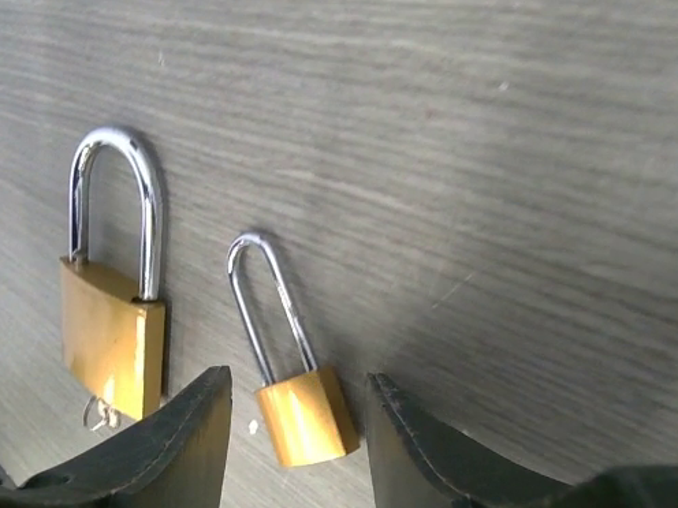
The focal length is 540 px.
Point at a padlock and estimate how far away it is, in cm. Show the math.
Location: (305, 411)
Opposite edges: (245, 232), (321, 460)
Apparent span = √((321 − 245)² + (460 − 232)²) = 240 px
True span ≈ 7.4 cm
Distance = focal length × true span / apparent span = 540 × 7.4 / 240 = 16.6 cm
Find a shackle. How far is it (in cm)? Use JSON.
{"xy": [119, 138], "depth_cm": 19.2}
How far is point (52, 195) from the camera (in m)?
0.25
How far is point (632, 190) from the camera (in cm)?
10.1
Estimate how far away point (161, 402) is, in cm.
22.8
